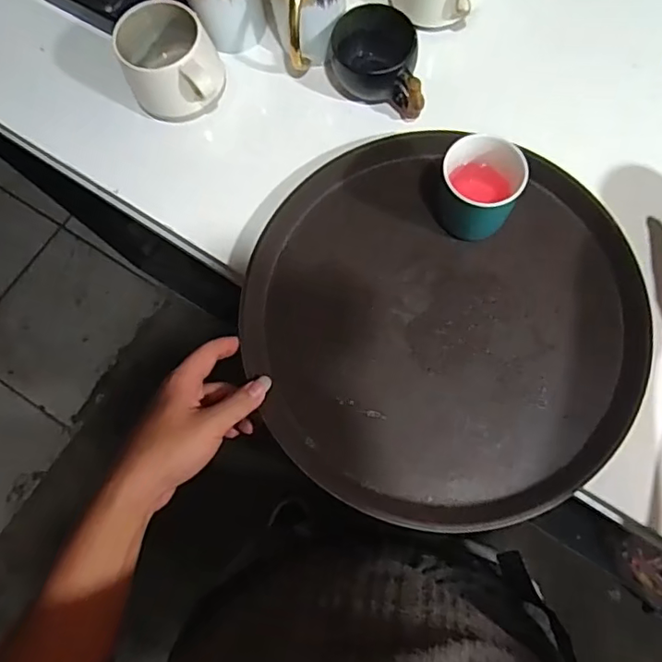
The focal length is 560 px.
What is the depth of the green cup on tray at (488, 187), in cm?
47.9
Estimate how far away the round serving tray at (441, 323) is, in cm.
48.3
